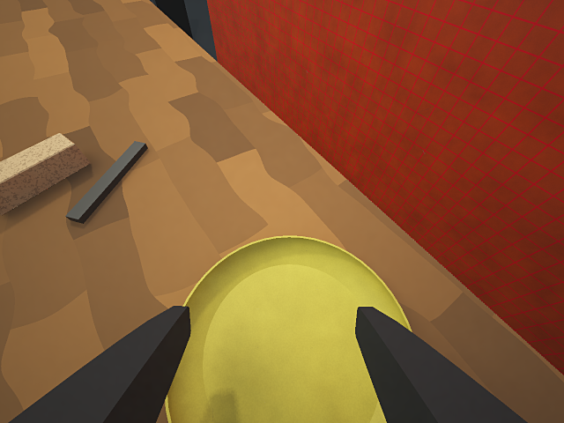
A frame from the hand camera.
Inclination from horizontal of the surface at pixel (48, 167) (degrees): 90
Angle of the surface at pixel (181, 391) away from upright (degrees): 51
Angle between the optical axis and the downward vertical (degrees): 35
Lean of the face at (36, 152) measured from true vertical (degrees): 90
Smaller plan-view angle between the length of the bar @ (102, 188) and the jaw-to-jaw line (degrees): 76
